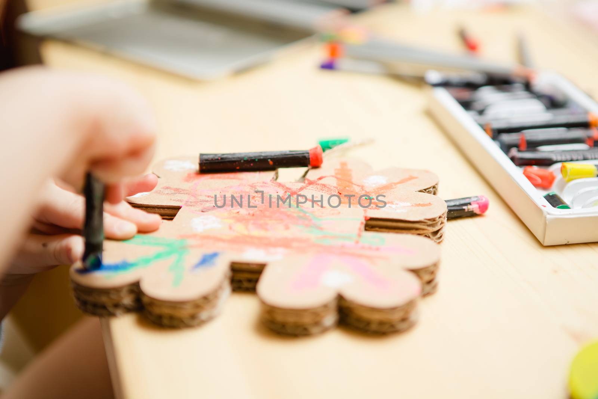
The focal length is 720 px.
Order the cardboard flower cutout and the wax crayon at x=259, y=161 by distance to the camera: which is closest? cardboard flower cutout
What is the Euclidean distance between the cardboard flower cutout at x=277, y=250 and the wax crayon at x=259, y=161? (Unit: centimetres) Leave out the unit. 8.0
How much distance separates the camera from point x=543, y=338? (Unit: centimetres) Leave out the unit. 33.8
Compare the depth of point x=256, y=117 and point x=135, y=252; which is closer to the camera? point x=135, y=252
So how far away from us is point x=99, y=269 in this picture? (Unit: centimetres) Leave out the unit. 34.5
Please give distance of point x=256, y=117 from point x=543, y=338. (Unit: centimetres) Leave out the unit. 29.4
